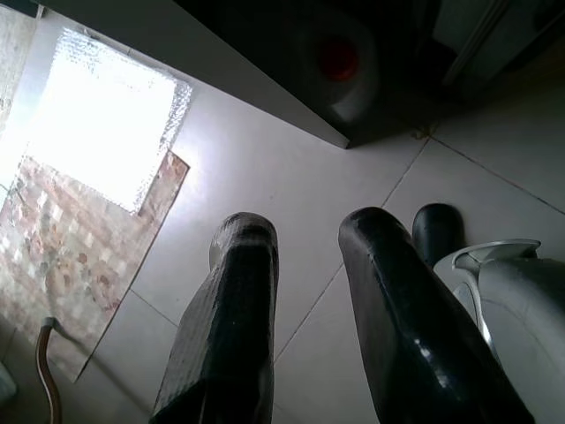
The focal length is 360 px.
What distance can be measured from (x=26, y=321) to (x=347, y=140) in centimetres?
90.4

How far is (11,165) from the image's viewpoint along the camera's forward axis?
86.3 centimetres

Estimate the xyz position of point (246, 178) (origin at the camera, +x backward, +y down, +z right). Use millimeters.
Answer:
(-670, -58, -74)

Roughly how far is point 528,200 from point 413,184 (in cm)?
17.0

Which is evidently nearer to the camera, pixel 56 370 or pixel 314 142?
pixel 314 142

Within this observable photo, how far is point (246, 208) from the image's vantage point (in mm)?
678

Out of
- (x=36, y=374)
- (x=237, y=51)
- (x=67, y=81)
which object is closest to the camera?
(x=237, y=51)

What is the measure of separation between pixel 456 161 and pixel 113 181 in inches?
26.35

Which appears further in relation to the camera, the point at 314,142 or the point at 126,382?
the point at 126,382

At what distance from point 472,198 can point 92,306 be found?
2.702 ft

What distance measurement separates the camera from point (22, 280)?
0.885 m

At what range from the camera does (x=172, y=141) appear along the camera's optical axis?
0.706m

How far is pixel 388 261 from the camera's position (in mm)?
71

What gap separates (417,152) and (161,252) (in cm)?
53.5

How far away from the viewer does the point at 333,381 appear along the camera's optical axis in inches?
26.55

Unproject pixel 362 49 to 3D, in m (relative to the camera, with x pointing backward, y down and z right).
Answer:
(-0.380, -0.170, 0.080)

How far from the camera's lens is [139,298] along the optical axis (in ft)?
2.566

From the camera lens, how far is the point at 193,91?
67.7 cm

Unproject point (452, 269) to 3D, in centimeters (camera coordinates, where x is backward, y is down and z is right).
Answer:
(-31.6, 5.3, 14.6)

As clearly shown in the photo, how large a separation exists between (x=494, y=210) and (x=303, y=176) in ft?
1.029

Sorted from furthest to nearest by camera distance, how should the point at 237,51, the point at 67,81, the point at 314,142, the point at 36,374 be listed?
1. the point at 36,374
2. the point at 67,81
3. the point at 314,142
4. the point at 237,51

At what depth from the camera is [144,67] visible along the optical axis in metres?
0.702

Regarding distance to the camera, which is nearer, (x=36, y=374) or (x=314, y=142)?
(x=314, y=142)
